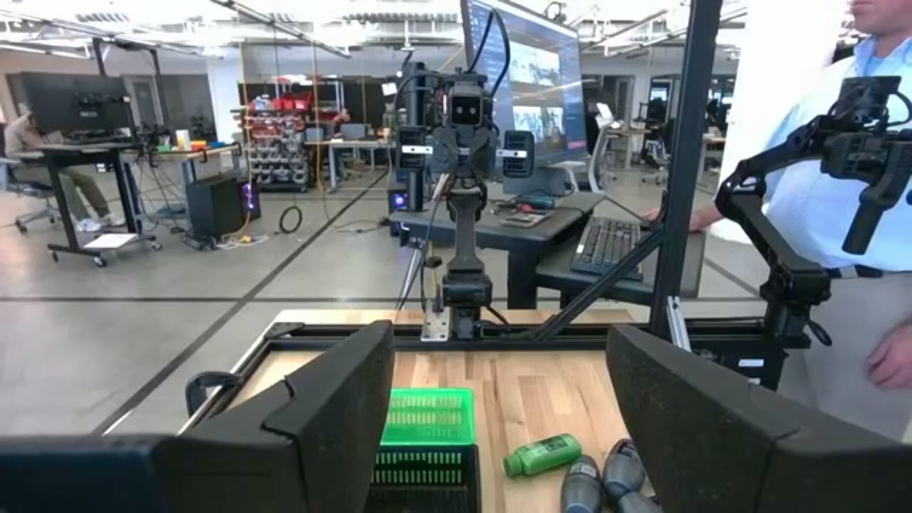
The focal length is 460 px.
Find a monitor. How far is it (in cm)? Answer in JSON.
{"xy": [539, 107], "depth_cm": 121.5}
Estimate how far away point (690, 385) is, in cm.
7.4
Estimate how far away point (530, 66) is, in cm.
118.4
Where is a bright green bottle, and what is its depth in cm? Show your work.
Pixel: (543, 455)
Opposite edges: (505, 467), (578, 443)
Size in pixels = √((578 - 505)² + (467 - 443)²) = 77 px
True size ≈ 9.5 cm
Depth = focal length × true size / size in pixels = 460 × 9.5 / 77 = 56.8 cm
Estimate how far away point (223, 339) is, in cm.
248.6
